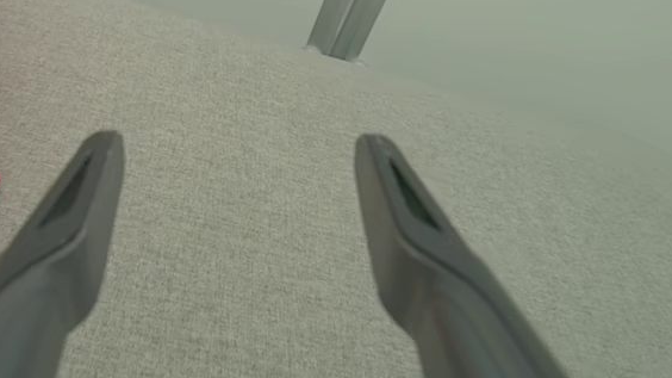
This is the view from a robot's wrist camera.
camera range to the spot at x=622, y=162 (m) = 0.523
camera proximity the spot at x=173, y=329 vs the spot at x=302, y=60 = spot at x=173, y=329
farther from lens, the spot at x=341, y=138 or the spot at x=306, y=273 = spot at x=341, y=138
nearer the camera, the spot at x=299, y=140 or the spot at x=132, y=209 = spot at x=132, y=209
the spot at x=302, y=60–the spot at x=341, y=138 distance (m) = 0.106
